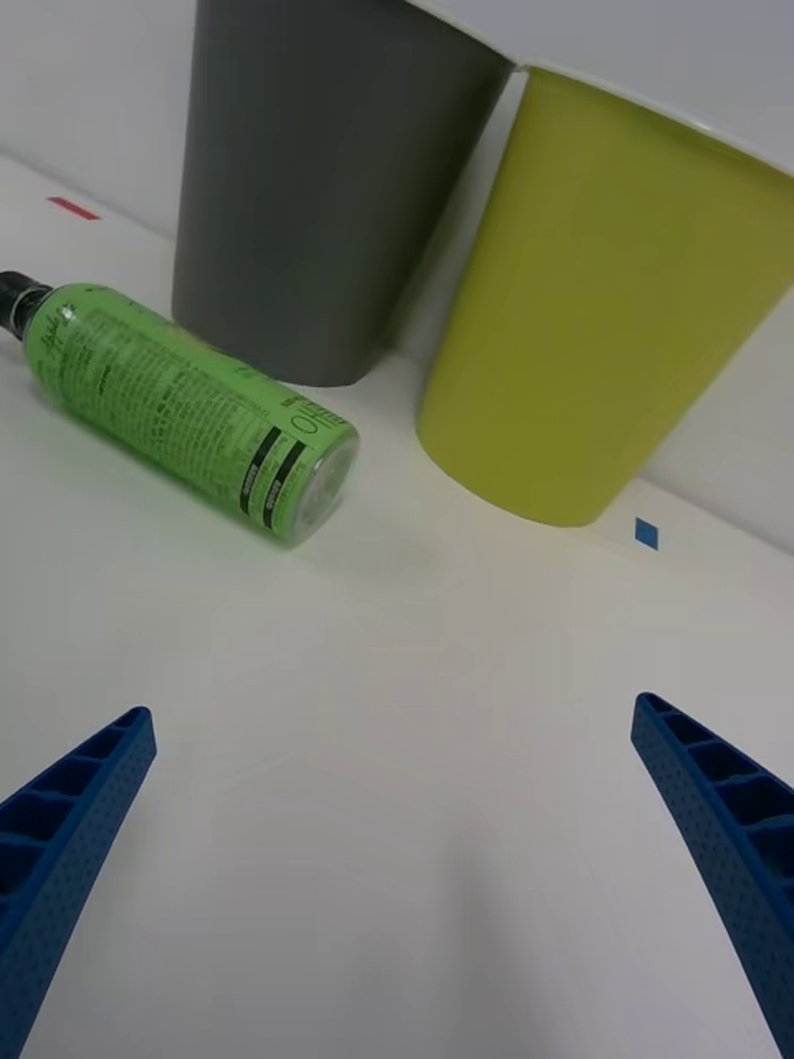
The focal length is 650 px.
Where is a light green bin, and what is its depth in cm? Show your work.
Position in the image: (604, 308)
Edges: (547, 523), (679, 123)
Apparent span = sqrt((679 - 547)**2 + (523 - 123)**2) = 421 px
Physical span ~ 23.2 cm
Distance = focal length * physical span / apparent span = 650 * 23.2 / 421 = 35.8 cm
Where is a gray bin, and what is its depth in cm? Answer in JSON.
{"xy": [315, 182], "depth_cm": 36.3}
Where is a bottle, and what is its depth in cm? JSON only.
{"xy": [182, 406], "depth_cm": 29.1}
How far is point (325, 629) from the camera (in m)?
0.284
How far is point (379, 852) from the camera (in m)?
0.213
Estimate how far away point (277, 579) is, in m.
0.297
